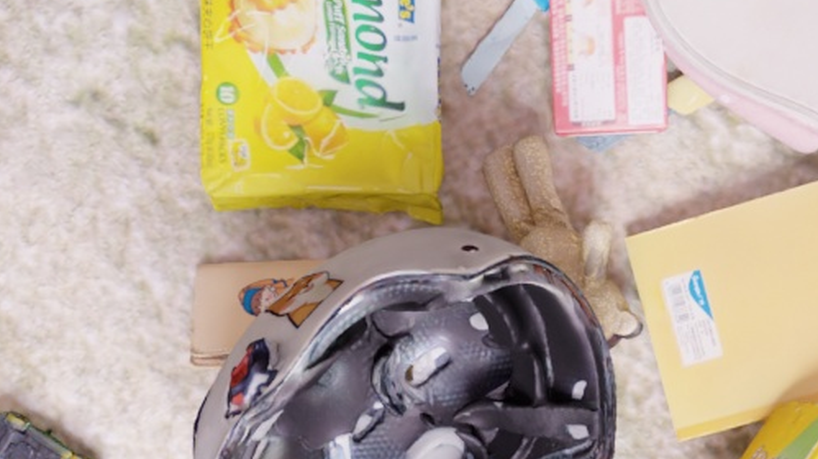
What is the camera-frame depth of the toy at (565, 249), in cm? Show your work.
Edges: (492, 152), (640, 333)
Physical span across the line of sight ≈ 15.5 cm
Span in pixels = √((640 - 492)² + (333 - 152)²) = 234 px
Focal length ≈ 1500 px
Depth = focal length × physical span / span in pixels = 1500 × 15.5 / 234 = 99.4 cm
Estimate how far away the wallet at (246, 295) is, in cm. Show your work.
Edges: (193, 365), (299, 259)
Physical span across the line of sight ≈ 9.9 cm
Span in pixels = √((299 - 193)² + (365 - 259)²) = 150 px
Depth = focal length × physical span / span in pixels = 1500 × 9.9 / 150 = 99.0 cm
